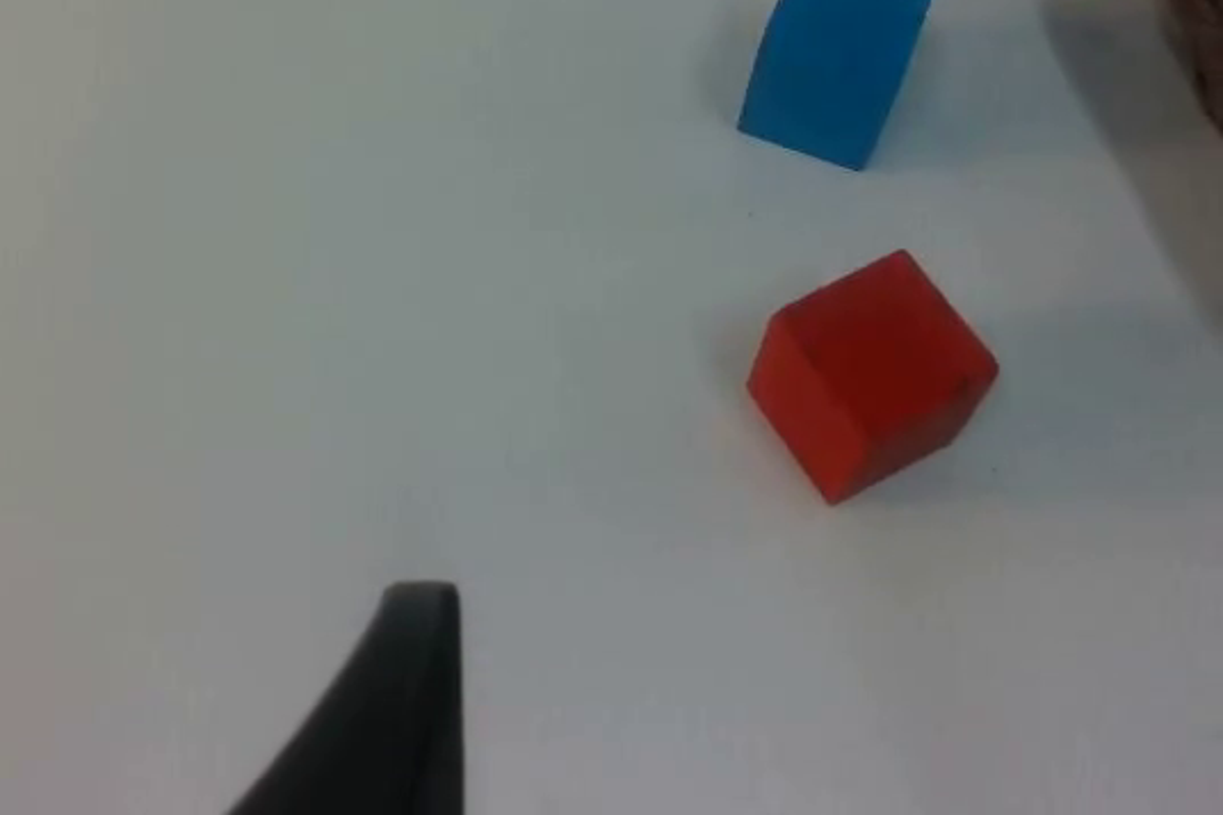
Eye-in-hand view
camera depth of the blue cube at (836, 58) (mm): 476
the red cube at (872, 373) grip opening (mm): 67
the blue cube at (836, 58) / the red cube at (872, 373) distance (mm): 123
